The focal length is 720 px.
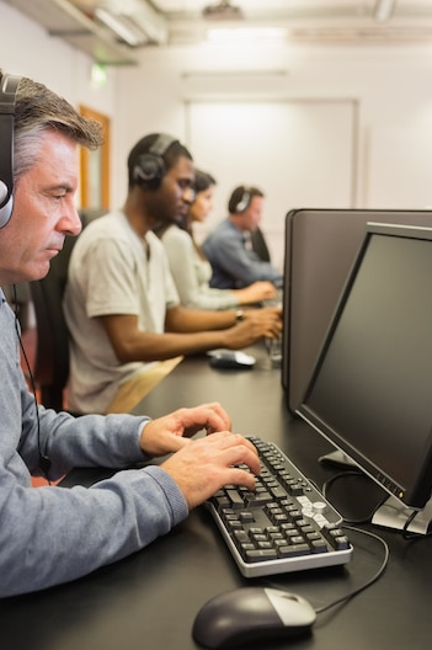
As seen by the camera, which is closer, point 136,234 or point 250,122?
point 136,234

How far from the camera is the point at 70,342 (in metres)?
2.16

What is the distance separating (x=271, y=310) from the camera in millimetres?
2060

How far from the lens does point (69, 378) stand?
219 centimetres

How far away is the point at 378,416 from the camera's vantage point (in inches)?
36.0

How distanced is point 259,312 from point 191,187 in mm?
592

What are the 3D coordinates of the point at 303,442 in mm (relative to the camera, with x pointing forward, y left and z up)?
(1204, -147, -197)

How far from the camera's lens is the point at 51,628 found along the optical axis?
64cm

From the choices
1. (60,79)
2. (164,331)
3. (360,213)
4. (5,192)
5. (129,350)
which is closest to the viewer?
(5,192)

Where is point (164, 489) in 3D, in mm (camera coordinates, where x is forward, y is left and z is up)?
(813, 58, -185)

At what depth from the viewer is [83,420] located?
3.63ft

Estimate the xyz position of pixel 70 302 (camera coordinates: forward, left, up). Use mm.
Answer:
(2136, 430, 68)

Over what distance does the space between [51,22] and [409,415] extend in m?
5.39

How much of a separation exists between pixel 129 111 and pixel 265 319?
582 cm

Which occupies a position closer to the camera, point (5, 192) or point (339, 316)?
point (5, 192)

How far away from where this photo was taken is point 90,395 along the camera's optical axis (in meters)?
2.15

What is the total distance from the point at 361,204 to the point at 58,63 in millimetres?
3110

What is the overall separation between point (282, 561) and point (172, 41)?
6.93 m

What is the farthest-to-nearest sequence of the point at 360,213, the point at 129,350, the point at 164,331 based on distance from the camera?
the point at 164,331, the point at 129,350, the point at 360,213

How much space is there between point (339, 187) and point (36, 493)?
661cm

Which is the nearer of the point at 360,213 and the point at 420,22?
the point at 360,213

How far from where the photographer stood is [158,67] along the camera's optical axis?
23.8 ft

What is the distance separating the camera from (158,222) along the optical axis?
2306 mm
